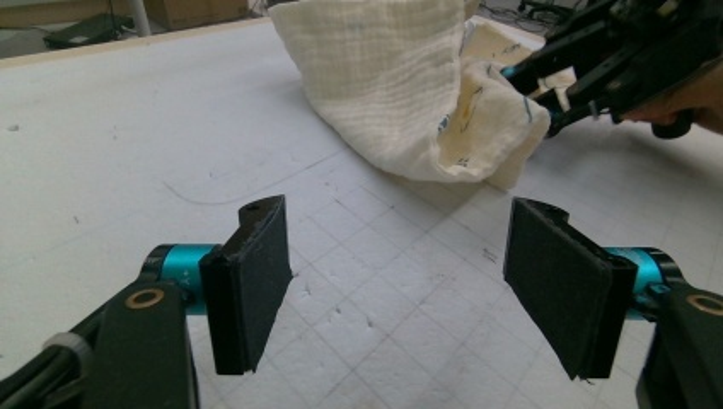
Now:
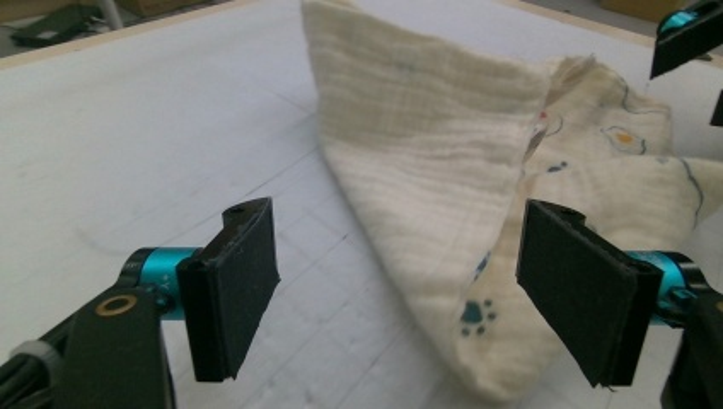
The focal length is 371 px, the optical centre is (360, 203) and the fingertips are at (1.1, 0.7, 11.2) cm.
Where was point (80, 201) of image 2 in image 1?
[164, 162]
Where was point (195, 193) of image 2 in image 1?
[261, 163]
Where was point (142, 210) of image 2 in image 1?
[217, 173]
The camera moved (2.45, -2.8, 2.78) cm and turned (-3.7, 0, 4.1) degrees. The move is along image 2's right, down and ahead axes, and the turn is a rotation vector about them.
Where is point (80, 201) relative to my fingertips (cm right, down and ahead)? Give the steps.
Match in image 1: (164, 162)
Lens distortion: small
With the camera's turn undone = (164, 162) rotated by (3.7, 0, -4.1) degrees = (159, 152)
Shift in x = 159 - 80 = 79 px
Pixels from centre = 159 - 360 = -201 px
Depth = (focal length * move right - pixels from centre * move ahead) / shift = (371 * 2.45 - (-201) * 2.78) / 79 = (908.95 - (-558.78)) / 79 = 1467.73 / 79 = 18.6 cm
Right of the camera: about -14.2 cm
Down from the camera: about -0.1 cm
From the fingertips = (right, down, depth) - fingertips = (-14.2, -0.1, 18.6) - (1.1, 0.7, 11.2) = (-15.3, -0.8, 7.4) cm
If I closed now, would that point be between the fingertips? no
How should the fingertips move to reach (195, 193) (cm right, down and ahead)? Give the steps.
Match in image 1: (261, 163)
Lens distortion: small
With the camera's turn undone = (261, 163) rotated by (3.7, 0, -4.1) degrees = (257, 146)
Shift in x = 257 - 195 = 62 px
Pixels from centre = 257 - 360 = -103 px
Depth = (focal length * move right - pixels from centre * move ahead) / shift = (371 * 2.45 - (-103) * 2.78) / 62 = (908.95 - (-286.34)) / 62 = 1195.29 / 62 = 19.3 cm
Right of the camera = (x - centre x) * depth / focal length = (195 - 360) * 19.3 / 371 = -8.6 cm
Down from the camera = (y - centre y) * depth / focal length = (193 - 203) * 19.3 / 371 = -0.5 cm
From the fingertips = (right, down, depth) - fingertips = (-8.6, -0.5, 19.3) - (1.1, 0.7, 11.2) = (-9.7, -1.2, 8.1) cm
If I closed now, would that point be between the fingertips? no
